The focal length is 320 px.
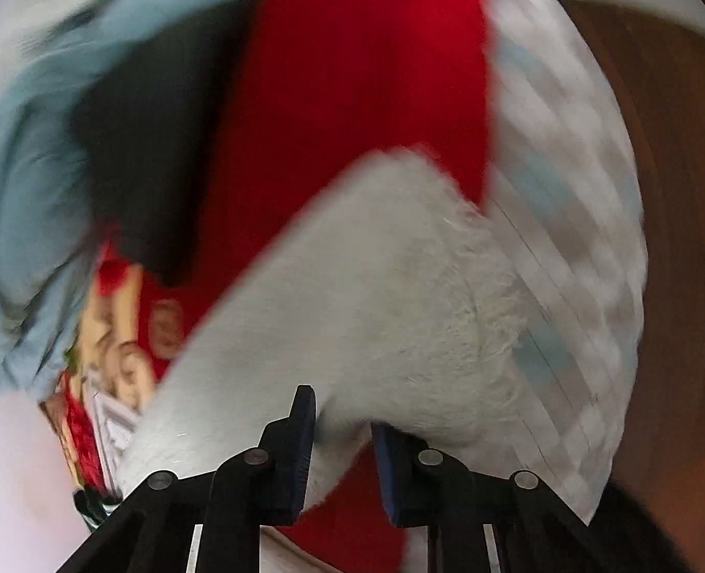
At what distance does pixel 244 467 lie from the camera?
0.068m

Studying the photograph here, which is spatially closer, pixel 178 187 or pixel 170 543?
pixel 170 543

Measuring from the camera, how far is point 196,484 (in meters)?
0.063

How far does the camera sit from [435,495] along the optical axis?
0.213ft

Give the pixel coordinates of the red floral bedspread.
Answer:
(344, 93)

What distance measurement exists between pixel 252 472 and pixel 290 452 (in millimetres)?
16

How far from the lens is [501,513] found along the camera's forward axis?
0.188 ft

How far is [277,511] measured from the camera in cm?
5.9

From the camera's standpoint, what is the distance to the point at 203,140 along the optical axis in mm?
157

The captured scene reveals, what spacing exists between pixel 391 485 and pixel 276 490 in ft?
0.098

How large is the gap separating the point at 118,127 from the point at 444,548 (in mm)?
260

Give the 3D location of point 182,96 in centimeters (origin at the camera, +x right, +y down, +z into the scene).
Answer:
(-10.6, -12.3, 15.2)

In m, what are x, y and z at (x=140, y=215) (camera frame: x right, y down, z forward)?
(-0.129, -0.046, 0.158)

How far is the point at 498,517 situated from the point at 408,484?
2.6cm

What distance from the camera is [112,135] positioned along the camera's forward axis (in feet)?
0.488

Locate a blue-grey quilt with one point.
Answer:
[9, 211]

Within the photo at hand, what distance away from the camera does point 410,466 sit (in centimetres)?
7.7

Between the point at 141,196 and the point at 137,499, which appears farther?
the point at 141,196
